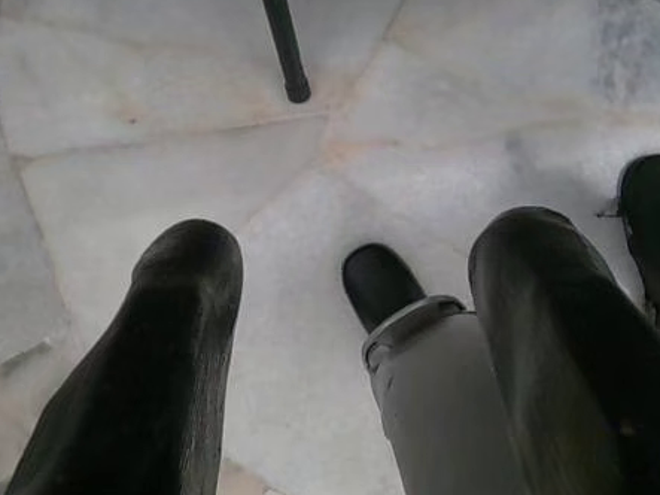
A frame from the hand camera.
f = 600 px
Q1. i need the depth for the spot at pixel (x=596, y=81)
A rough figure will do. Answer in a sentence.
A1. The spot at pixel (x=596, y=81) appears at a camera distance of 0.59 metres.

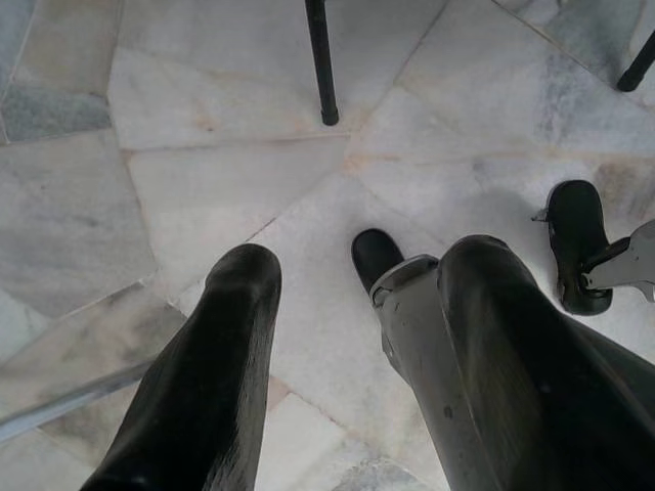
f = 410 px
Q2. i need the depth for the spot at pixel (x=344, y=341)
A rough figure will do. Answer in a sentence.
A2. The spot at pixel (x=344, y=341) appears at a camera distance of 0.60 metres.

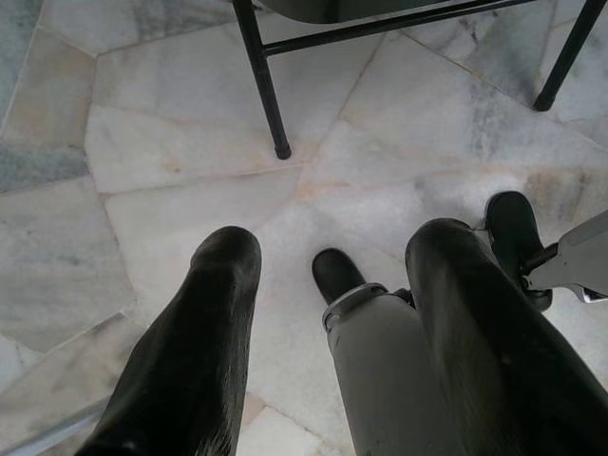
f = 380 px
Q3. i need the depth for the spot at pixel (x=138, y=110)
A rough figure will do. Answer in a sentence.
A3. The spot at pixel (x=138, y=110) appears at a camera distance of 0.62 metres.

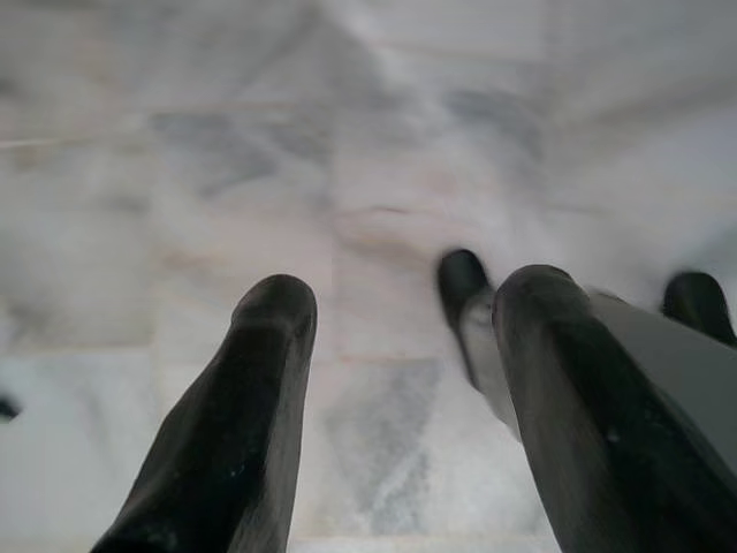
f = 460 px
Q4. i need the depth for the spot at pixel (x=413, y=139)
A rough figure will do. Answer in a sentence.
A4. The spot at pixel (x=413, y=139) appears at a camera distance of 0.59 metres.

